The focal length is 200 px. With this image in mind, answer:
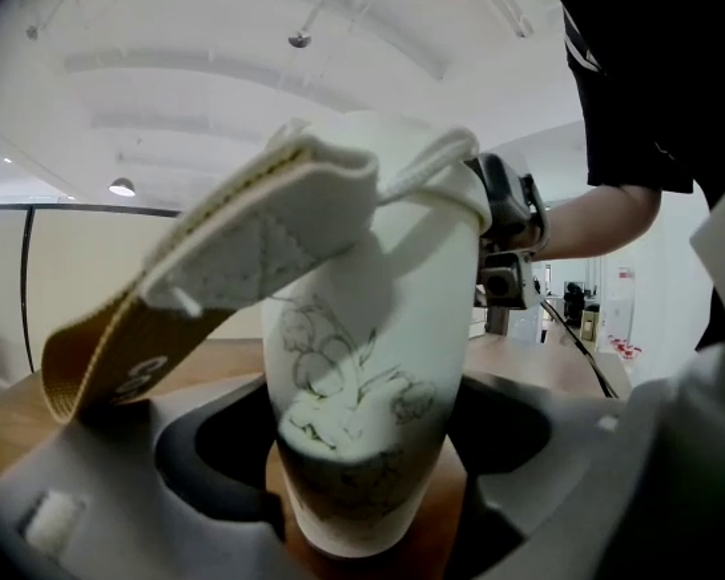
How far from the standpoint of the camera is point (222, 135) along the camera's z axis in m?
2.690

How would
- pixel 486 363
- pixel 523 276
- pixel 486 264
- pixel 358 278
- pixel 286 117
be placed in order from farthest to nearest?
pixel 286 117 > pixel 486 363 > pixel 486 264 > pixel 523 276 > pixel 358 278

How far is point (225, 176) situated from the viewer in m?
3.741

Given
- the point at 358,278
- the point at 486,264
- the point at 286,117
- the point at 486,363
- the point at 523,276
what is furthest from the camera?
the point at 286,117

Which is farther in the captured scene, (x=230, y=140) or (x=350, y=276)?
(x=230, y=140)

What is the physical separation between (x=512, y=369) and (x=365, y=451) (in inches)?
14.99

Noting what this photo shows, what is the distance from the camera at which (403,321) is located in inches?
2.48

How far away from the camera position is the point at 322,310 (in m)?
0.064

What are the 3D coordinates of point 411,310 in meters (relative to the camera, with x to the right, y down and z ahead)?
(0.016, 0.007, 0.063)

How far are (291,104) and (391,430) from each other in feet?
13.154

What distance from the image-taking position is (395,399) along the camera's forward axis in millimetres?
65

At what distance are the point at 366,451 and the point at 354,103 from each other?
3.891 metres

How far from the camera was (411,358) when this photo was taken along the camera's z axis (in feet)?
0.212

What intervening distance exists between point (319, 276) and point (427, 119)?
3.462 meters

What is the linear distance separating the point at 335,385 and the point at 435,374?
36mm

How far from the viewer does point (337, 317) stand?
63mm

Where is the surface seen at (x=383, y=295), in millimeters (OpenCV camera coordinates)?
(7, 2, 62)

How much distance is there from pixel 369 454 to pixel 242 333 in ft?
1.474

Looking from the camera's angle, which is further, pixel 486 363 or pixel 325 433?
pixel 486 363

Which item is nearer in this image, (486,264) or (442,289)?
(442,289)

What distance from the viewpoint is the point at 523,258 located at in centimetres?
13.2

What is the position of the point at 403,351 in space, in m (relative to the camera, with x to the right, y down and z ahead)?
(0.013, 0.020, 0.064)

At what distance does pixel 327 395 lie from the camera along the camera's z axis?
0.067 m
